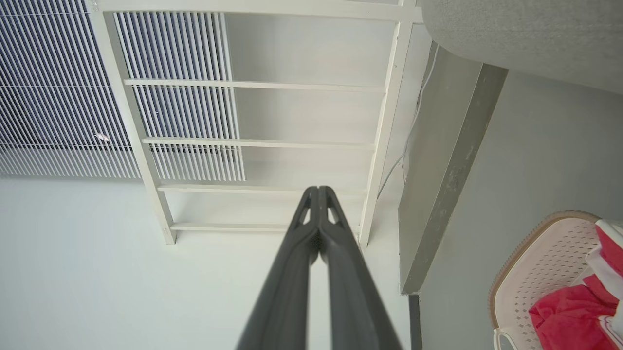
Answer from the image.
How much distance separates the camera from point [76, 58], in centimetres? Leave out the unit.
79.2
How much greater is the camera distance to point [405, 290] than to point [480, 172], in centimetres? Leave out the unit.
33.7
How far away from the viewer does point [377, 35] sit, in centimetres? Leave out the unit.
85.2
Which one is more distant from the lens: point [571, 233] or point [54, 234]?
point [54, 234]
